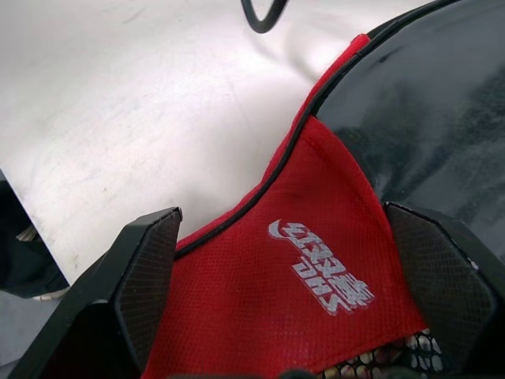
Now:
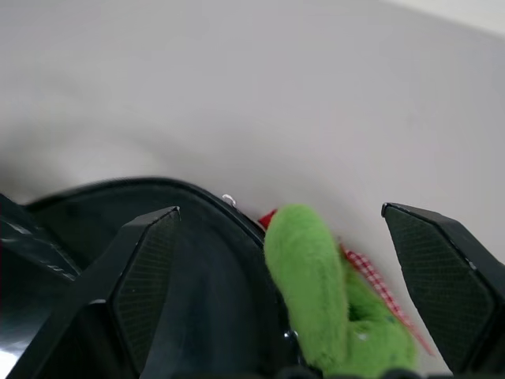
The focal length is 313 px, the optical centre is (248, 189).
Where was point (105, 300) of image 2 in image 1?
on the gripper
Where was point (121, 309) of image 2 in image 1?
on the gripper
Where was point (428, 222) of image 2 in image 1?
on the gripper
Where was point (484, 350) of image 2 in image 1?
on the gripper
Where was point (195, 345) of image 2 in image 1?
out of view
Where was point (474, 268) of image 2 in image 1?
on the gripper
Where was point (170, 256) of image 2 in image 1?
on the gripper
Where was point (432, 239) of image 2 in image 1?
on the gripper
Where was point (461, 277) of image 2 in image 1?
on the gripper
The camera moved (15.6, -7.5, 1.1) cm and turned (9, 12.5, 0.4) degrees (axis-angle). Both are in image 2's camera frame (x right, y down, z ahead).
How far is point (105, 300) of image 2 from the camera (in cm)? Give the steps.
Same point in image 1: it moves with the camera, so can't triangulate
Depth ≈ 5.8 cm
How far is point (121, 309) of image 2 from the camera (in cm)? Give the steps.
Same point in image 1: it moves with the camera, so can't triangulate
Depth ≈ 6.1 cm
